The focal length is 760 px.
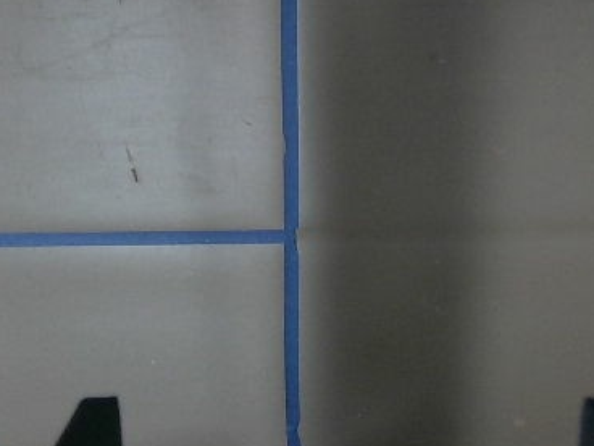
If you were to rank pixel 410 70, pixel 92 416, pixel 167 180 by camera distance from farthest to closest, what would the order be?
pixel 167 180
pixel 410 70
pixel 92 416

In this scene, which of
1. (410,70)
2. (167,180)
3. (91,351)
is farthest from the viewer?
(91,351)

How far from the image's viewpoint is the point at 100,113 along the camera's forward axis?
47.6 centimetres

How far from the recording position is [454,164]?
49.0cm

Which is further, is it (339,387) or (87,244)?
(339,387)

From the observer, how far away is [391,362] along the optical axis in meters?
0.551

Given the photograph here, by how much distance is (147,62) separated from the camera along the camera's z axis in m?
0.462

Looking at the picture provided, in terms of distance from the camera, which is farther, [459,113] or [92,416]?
[459,113]

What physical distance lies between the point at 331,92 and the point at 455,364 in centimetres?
22.0

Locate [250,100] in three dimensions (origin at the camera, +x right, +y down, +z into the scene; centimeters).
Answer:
(-2.9, -7.7, 47.3)

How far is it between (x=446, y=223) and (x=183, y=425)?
248mm

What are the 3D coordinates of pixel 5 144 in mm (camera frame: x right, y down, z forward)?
(-189, -51, 485)

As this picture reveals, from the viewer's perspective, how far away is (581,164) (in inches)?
19.27

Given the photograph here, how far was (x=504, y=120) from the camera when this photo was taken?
18.82 inches

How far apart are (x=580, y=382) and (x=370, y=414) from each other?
153mm

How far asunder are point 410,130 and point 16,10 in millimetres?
255

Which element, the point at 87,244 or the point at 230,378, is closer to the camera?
the point at 87,244

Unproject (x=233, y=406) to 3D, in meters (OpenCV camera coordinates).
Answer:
(-0.047, 0.135, 0.567)

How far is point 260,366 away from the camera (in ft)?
1.813

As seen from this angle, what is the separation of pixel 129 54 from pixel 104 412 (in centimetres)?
36.3

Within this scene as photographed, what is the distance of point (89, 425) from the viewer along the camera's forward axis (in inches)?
5.01

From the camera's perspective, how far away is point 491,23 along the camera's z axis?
453 mm

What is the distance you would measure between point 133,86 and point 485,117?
0.223 meters
